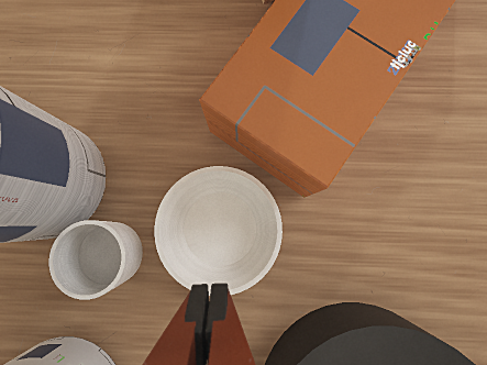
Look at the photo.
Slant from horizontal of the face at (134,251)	88 deg
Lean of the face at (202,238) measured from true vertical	90 deg
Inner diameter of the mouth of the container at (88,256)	0.037 m
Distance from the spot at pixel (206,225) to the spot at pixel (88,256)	0.074 m
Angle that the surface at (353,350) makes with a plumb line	90 deg
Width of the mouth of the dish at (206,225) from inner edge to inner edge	0.068 m
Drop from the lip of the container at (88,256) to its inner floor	0.028 m
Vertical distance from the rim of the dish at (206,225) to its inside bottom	0.018 m
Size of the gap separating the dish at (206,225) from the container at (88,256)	0.013 m
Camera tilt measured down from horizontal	83 deg
